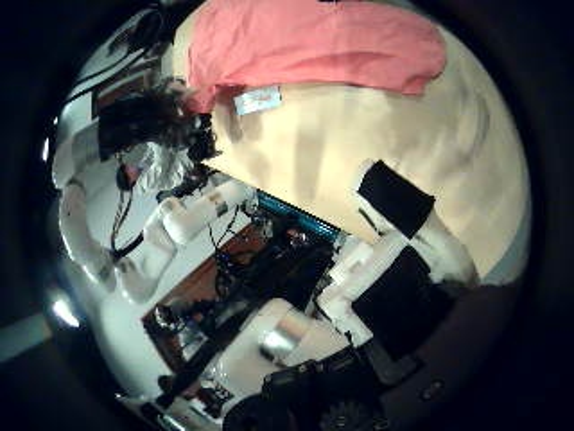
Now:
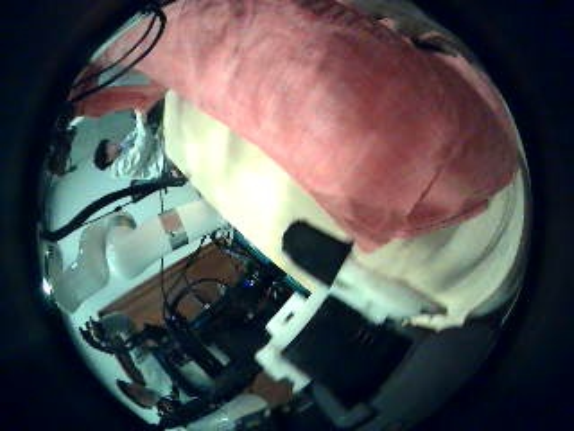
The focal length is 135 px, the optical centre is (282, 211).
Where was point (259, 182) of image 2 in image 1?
[267, 153]
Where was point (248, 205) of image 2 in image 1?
[264, 169]
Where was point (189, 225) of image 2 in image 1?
[227, 198]
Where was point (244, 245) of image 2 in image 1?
[268, 208]
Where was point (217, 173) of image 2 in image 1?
[241, 157]
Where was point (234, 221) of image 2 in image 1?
[257, 185]
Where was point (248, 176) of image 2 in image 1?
[261, 152]
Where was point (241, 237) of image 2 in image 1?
[264, 202]
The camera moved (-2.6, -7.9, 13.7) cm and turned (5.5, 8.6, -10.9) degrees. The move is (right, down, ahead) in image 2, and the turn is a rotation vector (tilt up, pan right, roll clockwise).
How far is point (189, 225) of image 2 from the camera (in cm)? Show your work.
Same point in image 1: (227, 198)
Lens distortion: too large to triangulate
Estimated depth ≈ 26.9 cm
